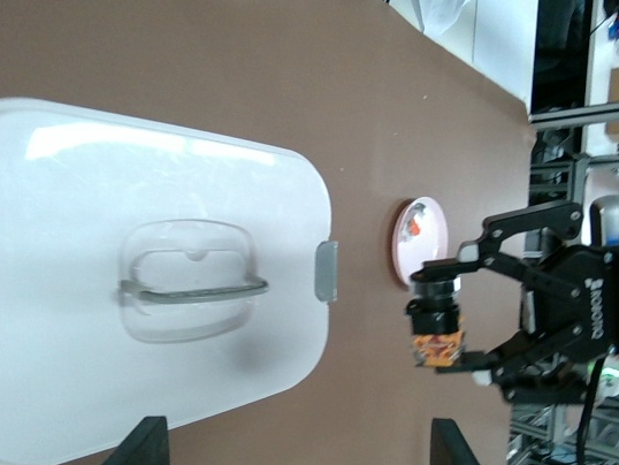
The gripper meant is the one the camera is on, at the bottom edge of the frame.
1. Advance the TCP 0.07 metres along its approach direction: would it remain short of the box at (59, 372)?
yes
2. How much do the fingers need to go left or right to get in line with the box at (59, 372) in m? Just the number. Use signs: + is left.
+0.165
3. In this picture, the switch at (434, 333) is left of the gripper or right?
right
